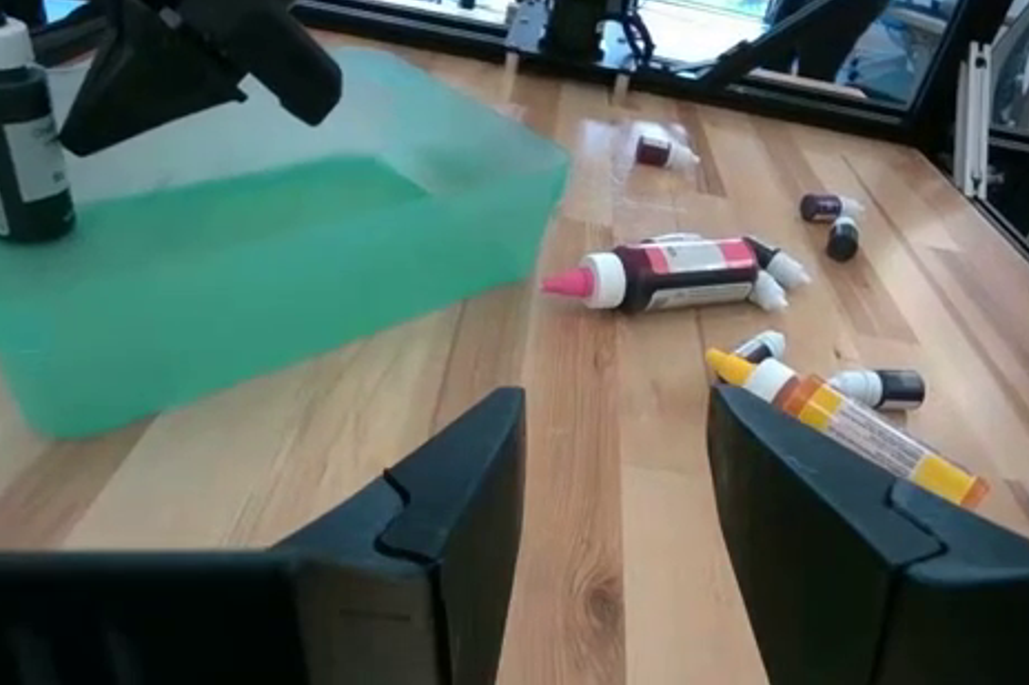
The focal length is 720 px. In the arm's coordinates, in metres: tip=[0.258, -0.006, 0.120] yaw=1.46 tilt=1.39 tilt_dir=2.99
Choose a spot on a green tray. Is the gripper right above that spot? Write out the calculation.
Green tray: pixel (136, 311)
Going straight down, the gripper lands: below the picture
Offset right in the picture ≈ -0.134 m
Offset up in the picture ≈ 0.111 m
Picture right, in the arm's axes = (cos(yaw), sin(yaw)) = (cos(1.46), sin(1.46)) = (0.111, 0.994)
Picture up, in the arm's axes = (-sin(yaw), cos(yaw)) = (-0.994, 0.111)
Move = offset right × picture right + offset up × picture up = -0.134 × (0.111, 0.994) + 0.111 × (-0.994, 0.111) = (-0.125, -0.121) m
Goal = tip + move = (0.258, -0.006) + (-0.125, -0.121) = (0.133, -0.127) m
Distance to move = √((-0.125)² + (-0.121)²) = 0.174 m
Lined up (within 0.02 m)? 0.174 ≥ 0.02, so no
